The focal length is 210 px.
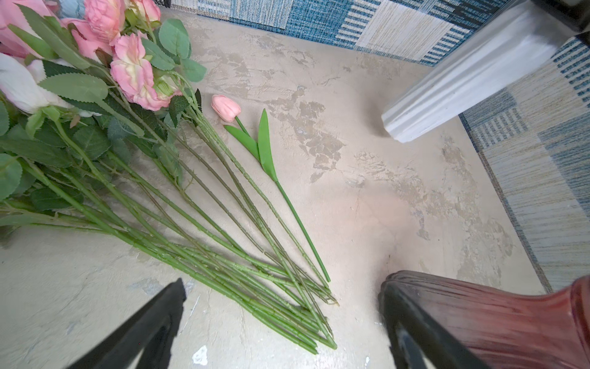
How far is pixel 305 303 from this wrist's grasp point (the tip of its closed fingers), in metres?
0.210

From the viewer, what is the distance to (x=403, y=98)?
383 millimetres

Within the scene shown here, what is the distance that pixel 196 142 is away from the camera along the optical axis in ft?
1.049

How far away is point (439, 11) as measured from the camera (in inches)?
20.65

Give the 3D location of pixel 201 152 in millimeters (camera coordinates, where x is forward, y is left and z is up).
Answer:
(317, 128, 38)

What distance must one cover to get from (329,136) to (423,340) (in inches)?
14.62

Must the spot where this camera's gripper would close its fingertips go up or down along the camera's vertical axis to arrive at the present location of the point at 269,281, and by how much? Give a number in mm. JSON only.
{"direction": "down", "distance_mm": 82}

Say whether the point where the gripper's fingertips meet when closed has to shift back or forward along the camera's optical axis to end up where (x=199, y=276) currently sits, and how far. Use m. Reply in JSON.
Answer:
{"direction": "forward", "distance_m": 0.143}

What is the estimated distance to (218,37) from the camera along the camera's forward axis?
1.326 feet

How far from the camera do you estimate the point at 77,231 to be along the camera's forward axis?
0.235 meters

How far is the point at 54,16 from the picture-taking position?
0.660 ft

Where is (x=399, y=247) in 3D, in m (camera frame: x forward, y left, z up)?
(0.376, -0.209, -0.117)

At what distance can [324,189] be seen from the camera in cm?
36.6

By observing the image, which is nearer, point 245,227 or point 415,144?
point 245,227

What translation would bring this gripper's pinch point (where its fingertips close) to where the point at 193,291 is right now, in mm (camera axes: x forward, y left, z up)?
(157, 112, -79)

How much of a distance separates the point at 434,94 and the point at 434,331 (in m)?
0.380

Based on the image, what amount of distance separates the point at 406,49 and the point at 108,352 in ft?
2.593

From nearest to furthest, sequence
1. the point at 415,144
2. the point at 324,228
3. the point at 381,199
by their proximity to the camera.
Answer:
the point at 324,228 < the point at 381,199 < the point at 415,144

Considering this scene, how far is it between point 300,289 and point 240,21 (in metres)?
0.508

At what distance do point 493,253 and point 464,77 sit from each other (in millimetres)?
382

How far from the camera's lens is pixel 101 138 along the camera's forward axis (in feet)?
0.782

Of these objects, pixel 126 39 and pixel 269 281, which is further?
pixel 269 281

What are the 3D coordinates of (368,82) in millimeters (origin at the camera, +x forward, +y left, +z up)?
(522, -211, 229)

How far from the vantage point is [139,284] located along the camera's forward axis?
238 mm

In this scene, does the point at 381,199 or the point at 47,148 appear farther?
the point at 381,199

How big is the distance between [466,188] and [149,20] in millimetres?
684

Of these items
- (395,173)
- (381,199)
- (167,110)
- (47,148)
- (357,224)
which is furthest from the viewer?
(395,173)
